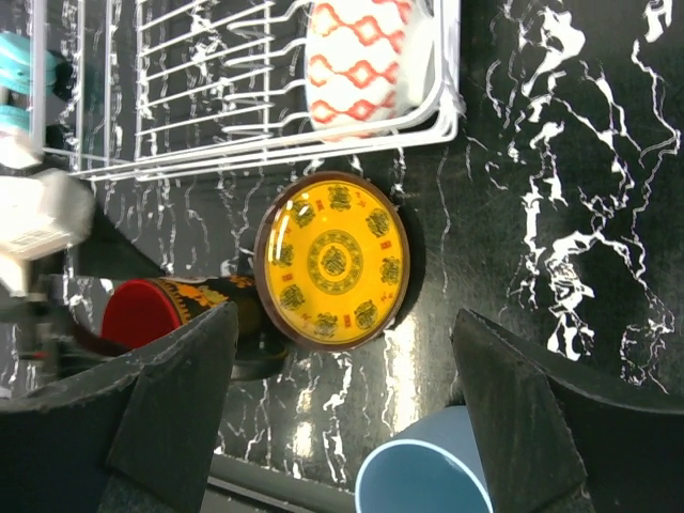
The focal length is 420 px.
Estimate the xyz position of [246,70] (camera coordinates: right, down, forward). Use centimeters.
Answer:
(-10.0, -19.2, 41.7)

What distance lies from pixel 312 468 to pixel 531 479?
1.092 ft

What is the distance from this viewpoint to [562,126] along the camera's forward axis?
278mm

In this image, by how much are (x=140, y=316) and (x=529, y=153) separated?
333 mm

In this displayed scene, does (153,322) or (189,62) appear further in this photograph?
(189,62)

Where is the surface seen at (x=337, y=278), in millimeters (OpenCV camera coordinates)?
(-8, 15, 360)

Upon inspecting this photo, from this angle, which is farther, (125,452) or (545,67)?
(545,67)

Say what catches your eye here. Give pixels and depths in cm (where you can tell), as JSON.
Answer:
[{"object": "light-blue cup", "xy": [422, 481], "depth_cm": 26.8}, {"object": "orange-mesh bowl", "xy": [358, 59]}, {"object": "yellow plate", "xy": [335, 260], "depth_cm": 36.0}]

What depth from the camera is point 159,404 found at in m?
0.090

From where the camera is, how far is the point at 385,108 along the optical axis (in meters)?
0.240

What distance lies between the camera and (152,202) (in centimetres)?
48.9

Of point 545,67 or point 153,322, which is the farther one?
point 153,322

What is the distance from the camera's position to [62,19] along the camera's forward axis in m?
0.592

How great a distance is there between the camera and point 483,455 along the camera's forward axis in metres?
0.115

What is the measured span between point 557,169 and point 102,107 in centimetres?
55.0

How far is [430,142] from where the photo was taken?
1.033ft

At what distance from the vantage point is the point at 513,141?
29.3cm

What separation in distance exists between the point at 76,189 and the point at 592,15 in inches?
13.50
